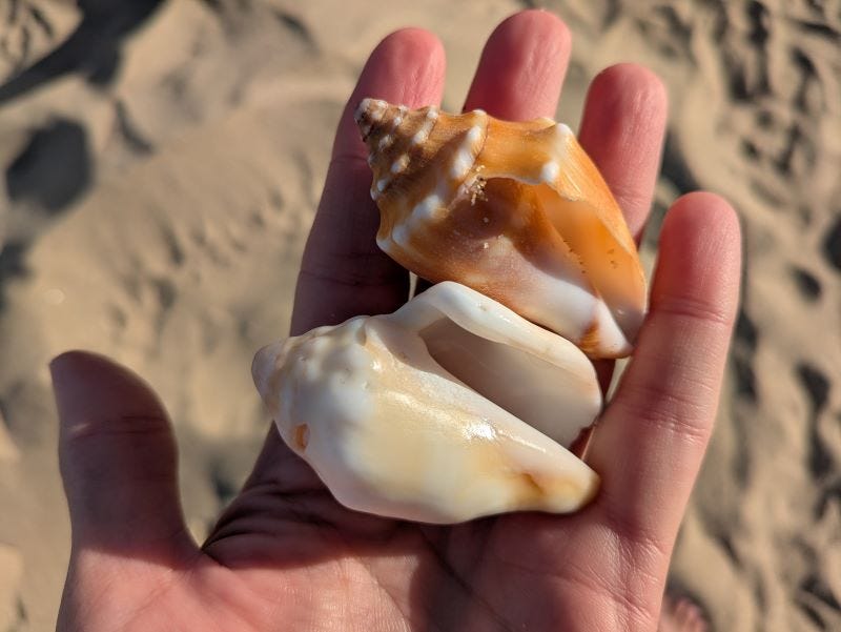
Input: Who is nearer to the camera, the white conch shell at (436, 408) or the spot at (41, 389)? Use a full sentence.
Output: Comparing the white conch shell at (436, 408) with the spot at (41, 389), the nearer to the camera is the white conch shell at (436, 408).
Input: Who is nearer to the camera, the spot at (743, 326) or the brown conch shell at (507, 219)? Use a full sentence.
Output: Comparing the spot at (743, 326) with the brown conch shell at (507, 219), the nearer to the camera is the brown conch shell at (507, 219).
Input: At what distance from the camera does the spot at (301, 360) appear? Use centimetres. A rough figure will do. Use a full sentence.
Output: The camera is separated from the spot at (301, 360) by 22 centimetres.
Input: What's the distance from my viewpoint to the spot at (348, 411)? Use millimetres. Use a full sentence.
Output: In camera coordinates, the spot at (348, 411) has a depth of 218 millimetres.
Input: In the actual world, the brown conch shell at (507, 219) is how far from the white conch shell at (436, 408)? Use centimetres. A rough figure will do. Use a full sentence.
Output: From the brown conch shell at (507, 219) to the white conch shell at (436, 408) it is 4 centimetres.
